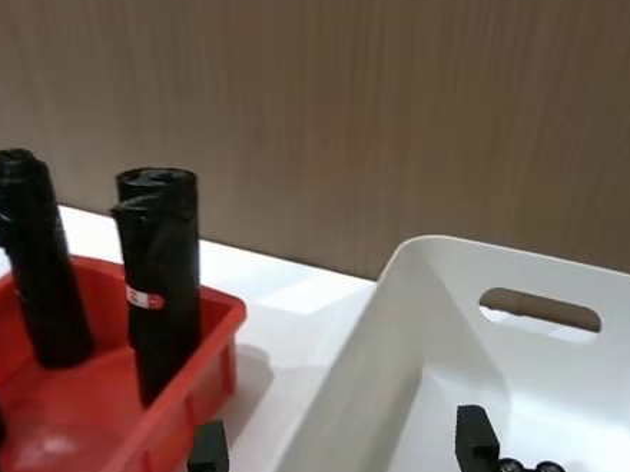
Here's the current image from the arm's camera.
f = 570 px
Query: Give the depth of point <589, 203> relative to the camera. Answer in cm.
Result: 41.9 cm.
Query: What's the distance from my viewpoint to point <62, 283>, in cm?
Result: 38.9 cm.
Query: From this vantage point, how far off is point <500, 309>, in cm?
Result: 49.3 cm.
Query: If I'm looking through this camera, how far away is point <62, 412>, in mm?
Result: 380 mm.
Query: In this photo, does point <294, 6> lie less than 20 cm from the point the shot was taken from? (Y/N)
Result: N.
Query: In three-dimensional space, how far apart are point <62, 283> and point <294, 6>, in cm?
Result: 26.5 cm.
